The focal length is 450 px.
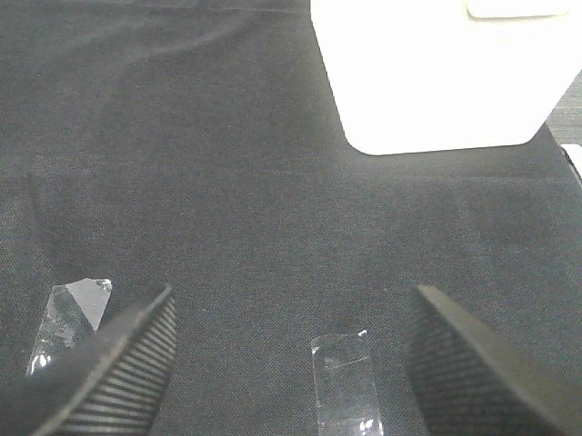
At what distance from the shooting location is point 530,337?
0.381m

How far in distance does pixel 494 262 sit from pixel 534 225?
0.219ft

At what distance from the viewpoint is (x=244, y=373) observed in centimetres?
35.4

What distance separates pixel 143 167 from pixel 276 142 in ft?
0.481

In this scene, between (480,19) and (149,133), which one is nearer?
(480,19)

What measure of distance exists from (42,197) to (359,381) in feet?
1.128

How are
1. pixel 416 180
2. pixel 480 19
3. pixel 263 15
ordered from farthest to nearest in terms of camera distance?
pixel 263 15 > pixel 416 180 > pixel 480 19

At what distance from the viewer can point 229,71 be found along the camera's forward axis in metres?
0.588

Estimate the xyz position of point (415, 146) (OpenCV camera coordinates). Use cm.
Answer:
(13.6, -6.1, 49.9)

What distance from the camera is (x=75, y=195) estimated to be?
454 millimetres

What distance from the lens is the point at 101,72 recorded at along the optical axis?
57.3 cm

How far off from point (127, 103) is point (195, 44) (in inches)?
5.50

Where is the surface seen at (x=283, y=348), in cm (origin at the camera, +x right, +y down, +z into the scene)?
(-0.6, 11.8, 36.8)

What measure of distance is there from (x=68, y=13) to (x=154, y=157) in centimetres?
31.7

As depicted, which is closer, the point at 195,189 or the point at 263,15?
the point at 195,189

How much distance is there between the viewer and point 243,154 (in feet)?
1.636

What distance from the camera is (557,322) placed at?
1.281ft

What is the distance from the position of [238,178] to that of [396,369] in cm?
23.9

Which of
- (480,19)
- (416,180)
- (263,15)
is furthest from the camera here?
(263,15)

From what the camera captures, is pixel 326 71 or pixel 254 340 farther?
pixel 326 71

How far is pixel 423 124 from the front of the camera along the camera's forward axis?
466 mm

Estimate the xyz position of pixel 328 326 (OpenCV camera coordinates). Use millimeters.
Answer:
(31, 104, 380)

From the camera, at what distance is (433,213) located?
0.457 m
